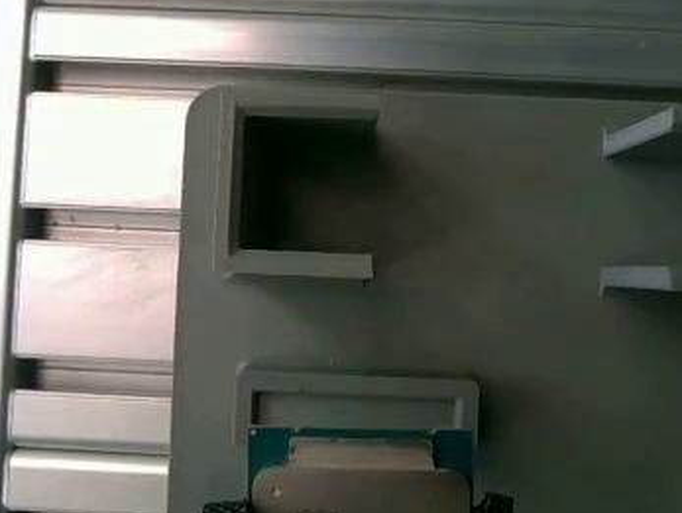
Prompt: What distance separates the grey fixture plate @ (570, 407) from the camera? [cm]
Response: Around 20.2 centimeters.

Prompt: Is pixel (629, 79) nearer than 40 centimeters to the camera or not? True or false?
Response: True.

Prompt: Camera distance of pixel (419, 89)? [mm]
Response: Around 210 millimeters.

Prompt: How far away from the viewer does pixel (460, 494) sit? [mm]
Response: Around 153 millimeters.

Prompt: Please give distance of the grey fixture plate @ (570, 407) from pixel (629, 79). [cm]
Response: Around 8.8 centimeters.

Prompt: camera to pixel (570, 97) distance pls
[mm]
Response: Around 210 millimeters.

